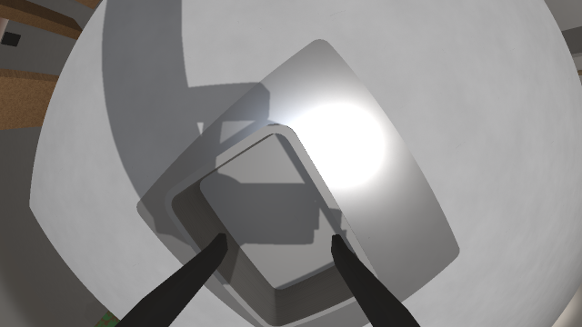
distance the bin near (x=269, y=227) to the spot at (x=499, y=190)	27.3 centimeters.
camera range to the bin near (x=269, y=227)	18.8 centimeters.
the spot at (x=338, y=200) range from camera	18.7 centimeters.
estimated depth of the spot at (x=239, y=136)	17.9 centimeters.
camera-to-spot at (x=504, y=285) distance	21.2 centimeters.
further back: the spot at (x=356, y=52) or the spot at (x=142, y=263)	The spot at (x=142, y=263).
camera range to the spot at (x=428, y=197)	18.6 centimeters.
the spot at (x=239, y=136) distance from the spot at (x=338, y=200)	9.9 centimeters.
